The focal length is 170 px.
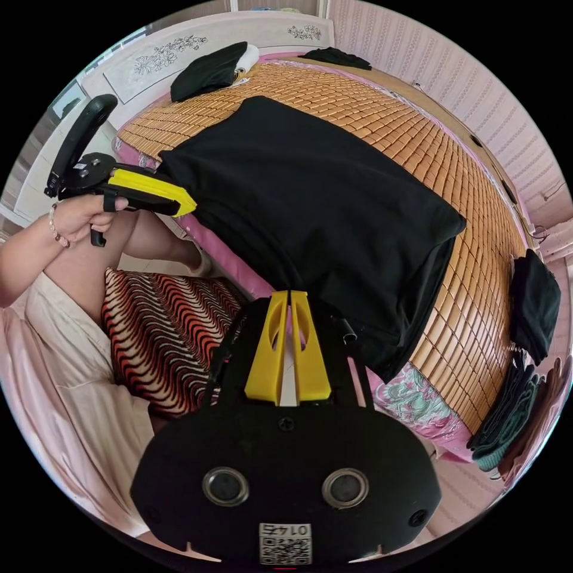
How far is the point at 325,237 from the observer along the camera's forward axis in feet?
0.68

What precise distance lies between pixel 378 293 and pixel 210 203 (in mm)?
271

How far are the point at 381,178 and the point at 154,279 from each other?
46.4 centimetres

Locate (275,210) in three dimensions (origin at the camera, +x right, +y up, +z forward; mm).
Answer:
(-17, 111, 212)

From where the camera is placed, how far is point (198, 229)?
0.790 feet

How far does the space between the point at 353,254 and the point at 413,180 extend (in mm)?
234

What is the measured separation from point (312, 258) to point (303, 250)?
1.5 cm

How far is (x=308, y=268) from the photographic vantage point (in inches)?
8.04

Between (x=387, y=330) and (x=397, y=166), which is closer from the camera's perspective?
(x=387, y=330)

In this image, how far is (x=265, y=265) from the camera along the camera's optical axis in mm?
213

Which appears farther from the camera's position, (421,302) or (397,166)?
(397,166)

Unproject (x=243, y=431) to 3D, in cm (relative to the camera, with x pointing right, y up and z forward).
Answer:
(-1.4, -4.4, 4.1)

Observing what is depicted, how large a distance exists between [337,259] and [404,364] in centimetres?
17.3

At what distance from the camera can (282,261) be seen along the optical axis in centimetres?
20.5

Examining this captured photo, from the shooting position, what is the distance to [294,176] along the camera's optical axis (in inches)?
8.59

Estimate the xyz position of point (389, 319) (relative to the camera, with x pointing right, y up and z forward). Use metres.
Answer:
(0.128, -0.034, 0.187)

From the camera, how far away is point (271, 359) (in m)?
0.07

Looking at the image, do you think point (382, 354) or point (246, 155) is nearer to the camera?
point (382, 354)

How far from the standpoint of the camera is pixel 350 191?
0.21 meters

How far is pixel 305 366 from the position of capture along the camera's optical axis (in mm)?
67

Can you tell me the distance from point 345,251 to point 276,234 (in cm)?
9.2
